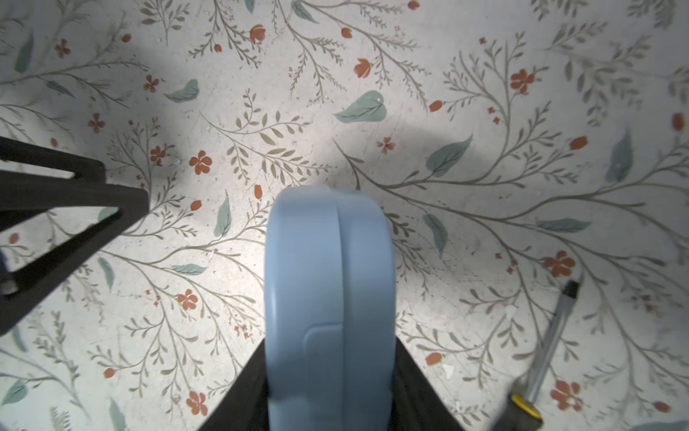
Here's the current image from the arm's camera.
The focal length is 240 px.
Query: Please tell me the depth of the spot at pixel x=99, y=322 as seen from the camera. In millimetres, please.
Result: Roughly 192 mm.
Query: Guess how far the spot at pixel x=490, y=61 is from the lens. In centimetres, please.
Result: Roughly 15.0 cm.
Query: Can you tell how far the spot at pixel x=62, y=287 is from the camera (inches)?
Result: Roughly 7.7 in.
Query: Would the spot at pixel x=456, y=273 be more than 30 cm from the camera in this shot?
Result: No.
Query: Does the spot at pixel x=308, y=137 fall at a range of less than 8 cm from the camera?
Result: No.
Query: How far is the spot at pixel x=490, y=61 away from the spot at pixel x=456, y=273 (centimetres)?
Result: Roughly 12.6 cm.
